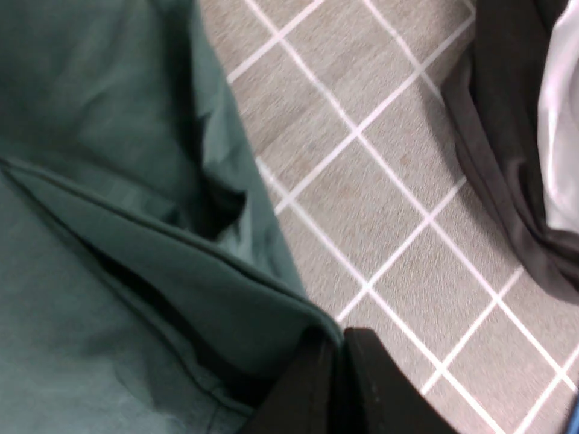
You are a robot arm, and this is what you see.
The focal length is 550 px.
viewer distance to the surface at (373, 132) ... 22.1 cm
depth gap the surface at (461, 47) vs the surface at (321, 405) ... 15.2 cm
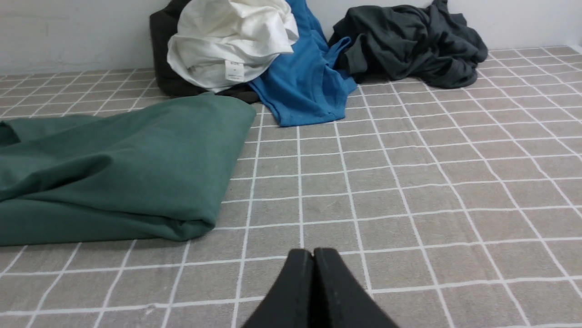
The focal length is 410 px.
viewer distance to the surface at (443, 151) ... 45.1 cm
